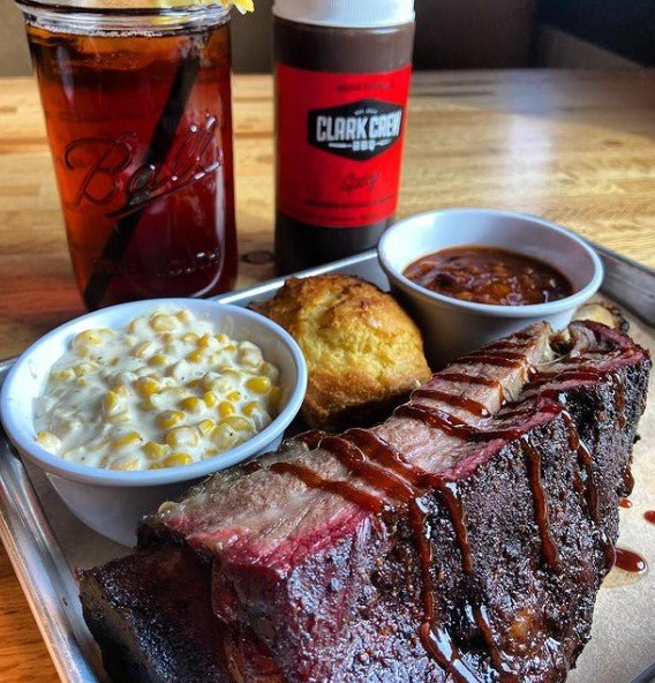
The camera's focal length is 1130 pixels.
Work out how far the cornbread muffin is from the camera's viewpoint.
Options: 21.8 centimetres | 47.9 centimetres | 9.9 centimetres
47.9 centimetres
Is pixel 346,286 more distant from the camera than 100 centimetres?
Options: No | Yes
No
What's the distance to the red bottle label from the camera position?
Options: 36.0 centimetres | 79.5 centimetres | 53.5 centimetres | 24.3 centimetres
53.5 centimetres
